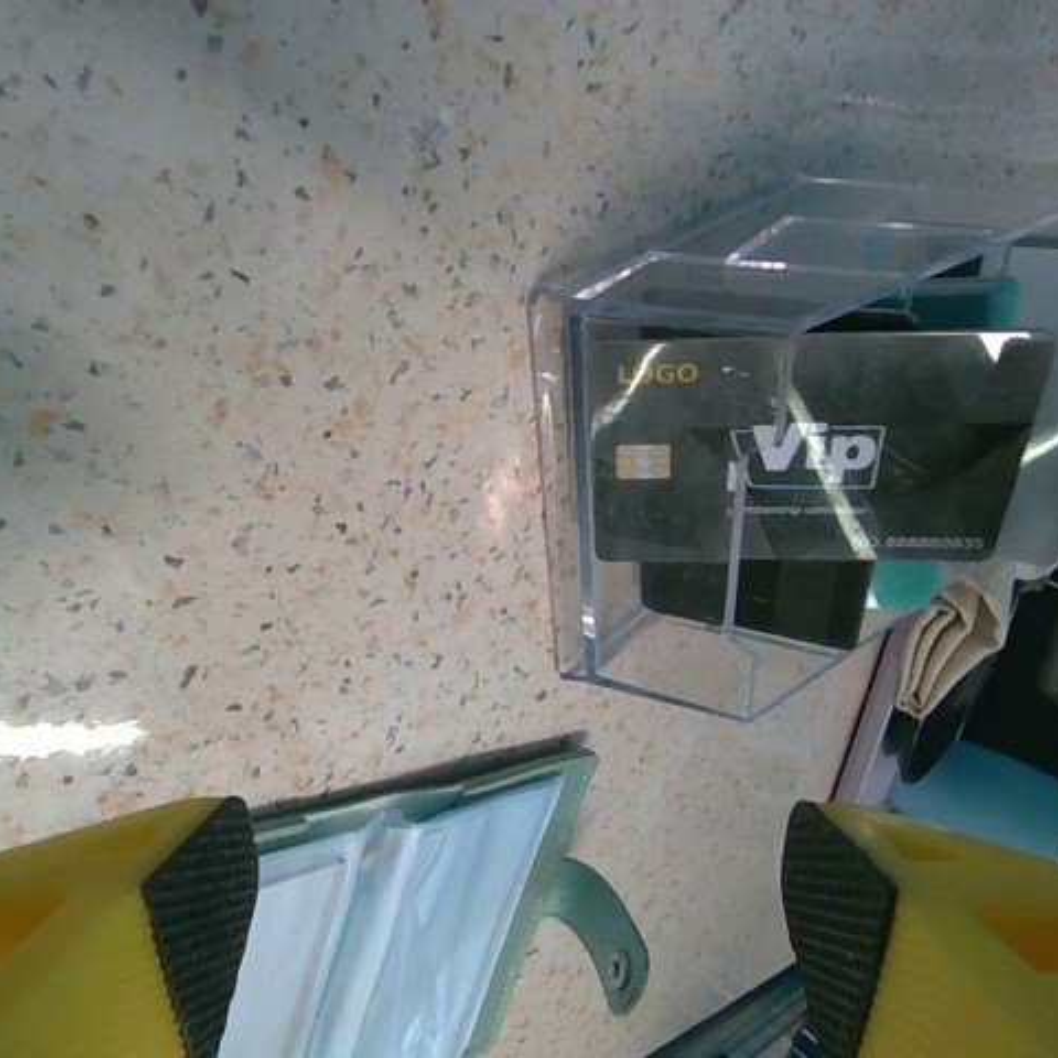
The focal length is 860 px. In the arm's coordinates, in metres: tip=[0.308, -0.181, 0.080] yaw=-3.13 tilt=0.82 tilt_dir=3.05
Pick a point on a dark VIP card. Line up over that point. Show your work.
Dark VIP card: at (816, 461)
Spot straight below the gripper: (194, 585)
Gap right in the picture ~ 0.112 m
Gap up in the picture ~ -0.002 m
Picture right, in the arm's axes = (cos(yaw), sin(yaw)) = (cos(-3.13), sin(-3.13)) = (-1.000, -0.012)
Picture up, in the arm's axes = (-sin(yaw), cos(yaw)) = (0.012, -1.000)
Move = gap right * picture right + gap up * picture up = 0.112 * (-1.000, -0.012) + (-0.002) * (0.012, -1.000) = (-0.112, 0.001) m
New position = tip + move = (0.308, -0.181) + (-0.112, 0.001) = (0.196, -0.180) m
Length of the move = sqrt((-0.112)**2 + 0.001**2) = 0.112 m
Lined up before moving (within 0.02 m)? 0.112 >= 0.02, so no
